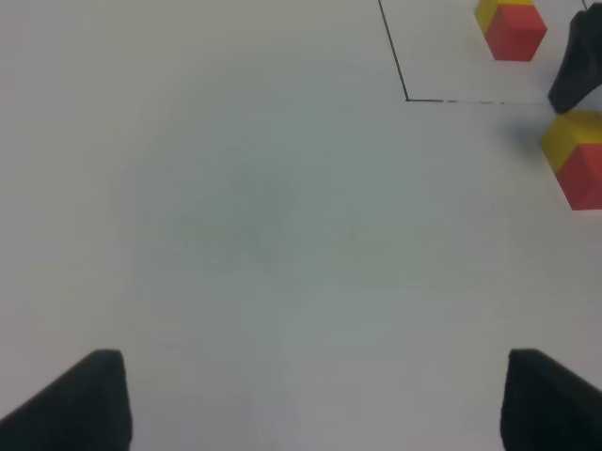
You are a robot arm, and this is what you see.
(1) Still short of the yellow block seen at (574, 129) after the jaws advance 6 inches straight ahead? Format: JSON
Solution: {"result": true}
